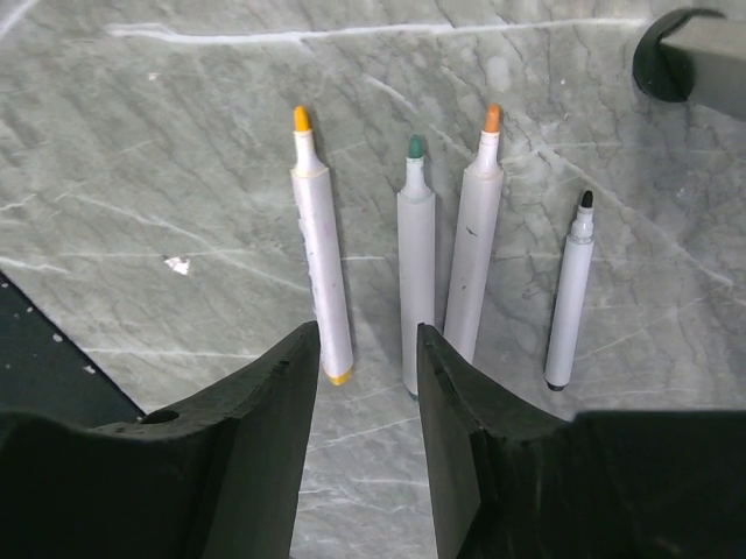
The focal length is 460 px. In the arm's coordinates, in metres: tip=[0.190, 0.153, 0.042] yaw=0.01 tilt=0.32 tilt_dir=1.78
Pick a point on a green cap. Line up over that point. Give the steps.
Green cap: pixel (415, 142)
Going straight down, the gripper lands at: (374, 280)
Offset right in the image ≈ 0.015 m
Offset up in the image ≈ 0.055 m
Image right, in the arm's axes = (cos(yaw), sin(yaw)) = (cos(0.01), sin(0.01)) = (1.000, 0.010)
Image up, in the arm's axes = (-sin(yaw), cos(yaw)) = (-0.010, 1.000)
Move = offset right × image right + offset up × image up = 0.015 × (1.000, 0.010) + 0.055 × (-0.010, 1.000) = (0.014, 0.055) m
New position = tip + move = (0.190, 0.153) + (0.014, 0.055) = (0.204, 0.208) m
Length of the move = √(0.014² + 0.055²) = 0.057 m
Lined up before the move (within 0.02 m)? 0.057 ≥ 0.02, so no
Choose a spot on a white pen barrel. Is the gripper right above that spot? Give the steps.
White pen barrel: pixel (576, 262)
Going straight down, the gripper lands at: (374, 280)
Offset right in the image ≈ 0.072 m
Offset up in the image ≈ 0.013 m
Image right, in the arm's axes = (cos(yaw), sin(yaw)) = (cos(0.01), sin(0.01)) = (1.000, 0.010)
Image up, in the arm's axes = (-sin(yaw), cos(yaw)) = (-0.010, 1.000)
Move = offset right × image right + offset up × image up = 0.072 × (1.000, 0.010) + 0.013 × (-0.010, 1.000) = (0.072, 0.014) m
New position = tip + move = (0.190, 0.153) + (0.072, 0.014) = (0.262, 0.167) m
Length of the move = √(0.072² + 0.014²) = 0.073 m
Lined up (within 0.02 m)? 0.073 ≥ 0.02, so no
